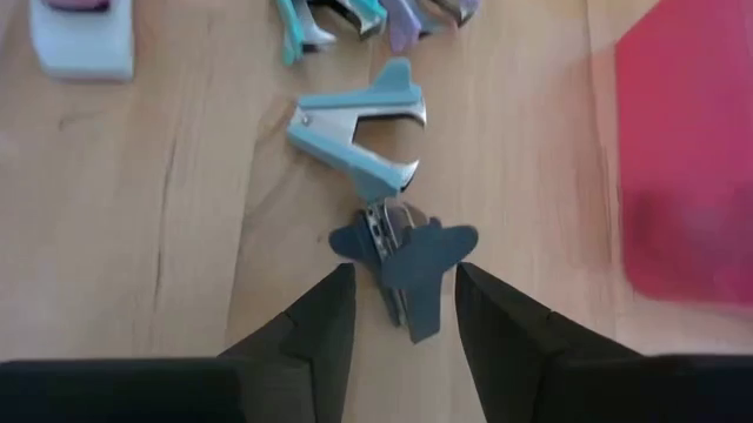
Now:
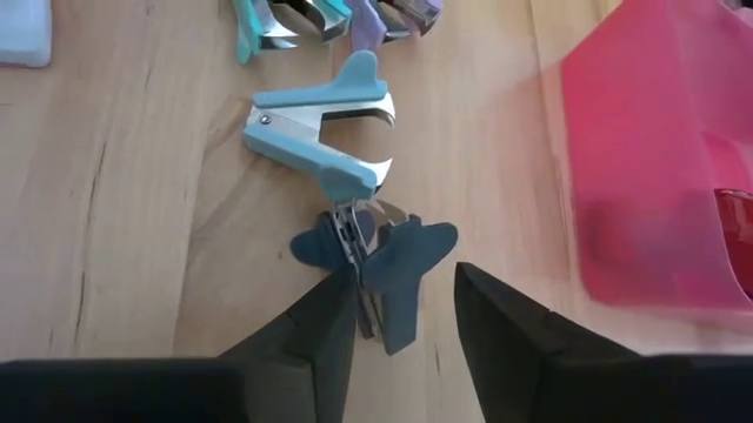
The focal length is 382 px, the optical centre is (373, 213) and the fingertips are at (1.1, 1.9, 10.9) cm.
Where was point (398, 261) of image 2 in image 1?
[418, 260]
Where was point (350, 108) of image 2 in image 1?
[383, 112]
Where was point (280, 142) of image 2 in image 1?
[318, 142]
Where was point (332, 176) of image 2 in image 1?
[362, 177]
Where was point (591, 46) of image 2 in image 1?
[644, 29]
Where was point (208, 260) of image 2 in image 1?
[258, 243]
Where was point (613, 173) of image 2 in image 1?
[663, 163]
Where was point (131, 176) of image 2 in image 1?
[195, 169]
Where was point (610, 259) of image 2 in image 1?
[656, 252]
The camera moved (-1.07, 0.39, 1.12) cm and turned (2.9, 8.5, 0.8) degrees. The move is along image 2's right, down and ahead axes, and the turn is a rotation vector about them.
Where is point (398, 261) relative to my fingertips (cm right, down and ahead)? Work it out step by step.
Match in image 1: (418, 260)
Lens distortion: small
With the camera's turn undone = (418, 260) rotated by (-2.9, -8.5, -0.8) degrees = (362, 279)
Parallax in x = 362 − 398 = -36 px
Pixels from centre = 362 − 373 = -11 px
Depth = (focal length × move right − pixels from centre × move ahead) / parallax = (382 × (-1.07) − (-11) × 1.12) / (-36) = (-408.74 − (-12.32)) / (-36) = -396.42 / (-36) = 11.0 cm
Right of the camera = (x − centre x) × depth / focal length = (398 − 373) × 11.0 / 382 = 0.7 cm
Down from the camera = (y − centre y) × depth / focal length = (261 − 213) × 11.0 / 382 = 1.4 cm
From the fingertips = (right, down, depth) − fingertips = (0.7, 1.4, 11.0) − (1.1, 1.9, 10.9) = (-0.4, -0.5, 0.1) cm
Between the fingers? yes
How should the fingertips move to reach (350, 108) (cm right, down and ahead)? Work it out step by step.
Match in image 1: (383, 112)
Lens distortion: small
With the camera's turn undone = (383, 112) rotated by (-2.9, -8.5, -0.8) degrees = (325, 132)
Parallax in x = 325 − 350 = -25 px
Pixels from centre = 325 − 373 = -48 px
Depth = (focal length × move right − pixels from centre × move ahead) / parallax = (382 × (-1.07) − (-48) × 1.12) / (-25) = (-408.74 − (-53.76)) / (-25) = -354.98 / (-25) = 14.2 cm
Right of the camera = (x − centre x) × depth / focal length = (350 − 373) × 14.2 / 382 = -0.9 cm
Down from the camera = (y − centre y) × depth / focal length = (108 − 213) × 14.2 / 382 = -3.9 cm
From the fingertips = (right, down, depth) − fingertips = (-0.9, -3.9, 14.2) − (1.1, 1.9, 10.9) = (-2.0, -5.8, 3.3) cm
Between the fingers? no
